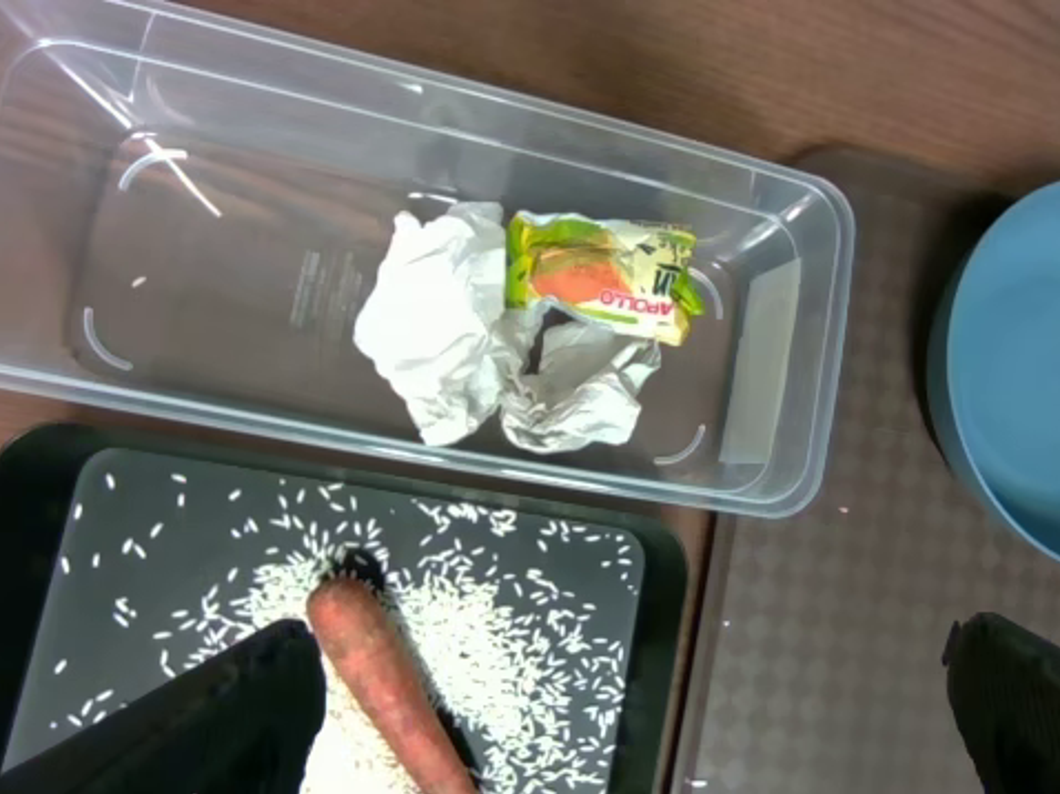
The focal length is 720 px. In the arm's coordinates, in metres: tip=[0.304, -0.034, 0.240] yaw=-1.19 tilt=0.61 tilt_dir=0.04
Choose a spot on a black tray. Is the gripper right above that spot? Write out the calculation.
Black tray: pixel (45, 469)
Going straight down, the gripper lands at: (506, 529)
Error right in the picture ≈ -0.188 m
Error up in the picture ≈ 0.023 m
Picture right, in the arm's axes = (cos(yaw), sin(yaw)) = (cos(-1.19), sin(-1.19)) = (0.372, -0.928)
Picture up, in the arm's axes = (-sin(yaw), cos(yaw)) = (0.928, 0.372)
Move = error right × picture right + error up × picture up = -0.188 × (0.372, -0.928) + 0.023 × (0.928, 0.372) = (-0.049, 0.183) m
New position = tip + move = (0.304, -0.034) + (-0.049, 0.183) = (0.255, 0.149) m
Length of the move = √((-0.049)² + 0.183²) = 0.189 m
Lined up (within 0.02 m)? 0.189 ≥ 0.02, so no
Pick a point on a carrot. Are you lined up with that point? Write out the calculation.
Carrot: pixel (355, 633)
Going straight down, the gripper lands at: (506, 529)
Error right in the picture ≈ -0.061 m
Error up in the picture ≈ -0.040 m
Picture right, in the arm's axes = (cos(yaw), sin(yaw)) = (cos(-1.19), sin(-1.19)) = (0.372, -0.928)
Picture up, in the arm's axes = (-sin(yaw), cos(yaw)) = (0.928, 0.372)
Move = error right × picture right + error up × picture up = -0.061 × (0.372, -0.928) + (-0.040) × (0.928, 0.372) = (-0.060, 0.042) m
New position = tip + move = (0.304, -0.034) + (-0.060, 0.042) = (0.244, 0.008) m
Length of the move = √((-0.060)² + 0.042²) = 0.073 m
Lined up (within 0.02 m)? 0.073 ≥ 0.02, so no
